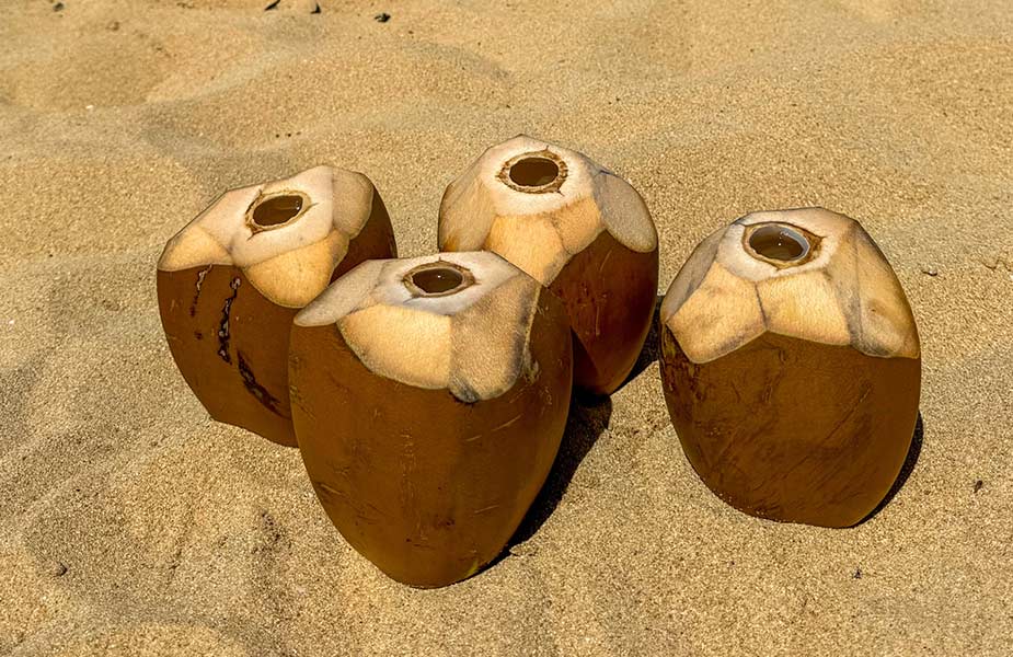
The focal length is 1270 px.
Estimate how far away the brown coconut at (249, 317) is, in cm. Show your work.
Opposite edges: (350, 169), (218, 422)
Real size ≈ 17.4 cm
Apparent size = sqrt((350 - 218)^2 + (422 - 169)^2) = 285 px
Depth = focal length * real size / apparent size = 1270 * 17.4 / 285 = 77.5 cm
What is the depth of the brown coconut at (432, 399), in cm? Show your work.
Opposite edges: (434, 253), (434, 588)
Real size ≈ 18.0 cm
Apparent size = 588 - 253 = 335 px
Depth = focal length * real size / apparent size = 1270 * 18.0 / 335 = 68.2 cm
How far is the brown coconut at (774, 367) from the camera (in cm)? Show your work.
Opposite edges: (798, 207), (798, 524)
Real size ≈ 17.7 cm
Apparent size = 524 - 207 = 317 px
Depth = focal length * real size / apparent size = 1270 * 17.7 / 317 = 70.9 cm
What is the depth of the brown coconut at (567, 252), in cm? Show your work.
Opposite edges: (456, 177), (638, 358)
Real size ≈ 15.8 cm
Apparent size = sqrt((638 - 456)^2 + (358 - 177)^2) = 257 px
Depth = focal length * real size / apparent size = 1270 * 15.8 / 257 = 78.1 cm
